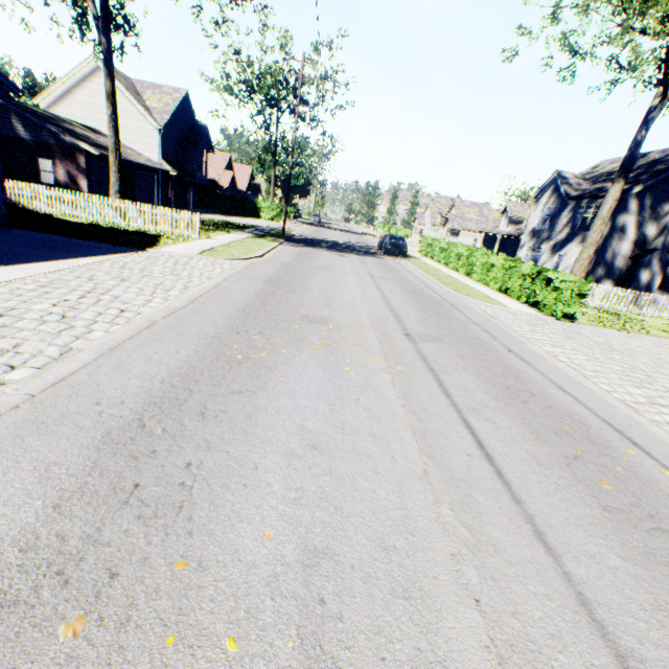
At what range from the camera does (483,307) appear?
1320 cm

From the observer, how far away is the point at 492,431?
475 centimetres

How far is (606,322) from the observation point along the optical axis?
14969mm

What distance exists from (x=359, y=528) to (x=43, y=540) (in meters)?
2.33

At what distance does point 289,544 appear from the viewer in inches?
104

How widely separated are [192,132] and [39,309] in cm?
3799

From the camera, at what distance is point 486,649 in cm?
220

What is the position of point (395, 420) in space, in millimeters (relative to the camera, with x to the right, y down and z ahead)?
(836, 1179, 4574)

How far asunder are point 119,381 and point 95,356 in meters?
0.82

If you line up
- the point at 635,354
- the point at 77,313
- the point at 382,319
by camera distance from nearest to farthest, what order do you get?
the point at 77,313
the point at 382,319
the point at 635,354

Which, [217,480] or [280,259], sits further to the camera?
[280,259]

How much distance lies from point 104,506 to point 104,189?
28.8 m

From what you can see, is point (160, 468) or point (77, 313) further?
point (77, 313)

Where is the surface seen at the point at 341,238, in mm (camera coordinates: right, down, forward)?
(731, -10294, 36000)

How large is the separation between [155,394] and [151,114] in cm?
3575

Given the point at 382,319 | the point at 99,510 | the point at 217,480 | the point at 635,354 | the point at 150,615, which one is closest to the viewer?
the point at 150,615

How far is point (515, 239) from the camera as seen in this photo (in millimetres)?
37094

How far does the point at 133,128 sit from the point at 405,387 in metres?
36.7

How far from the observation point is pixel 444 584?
101 inches

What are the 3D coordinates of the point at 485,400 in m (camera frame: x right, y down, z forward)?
(2.53, 1.11, 5.60)

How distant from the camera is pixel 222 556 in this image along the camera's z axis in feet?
8.08

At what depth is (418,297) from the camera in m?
12.9

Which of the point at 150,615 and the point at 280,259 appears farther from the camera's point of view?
the point at 280,259
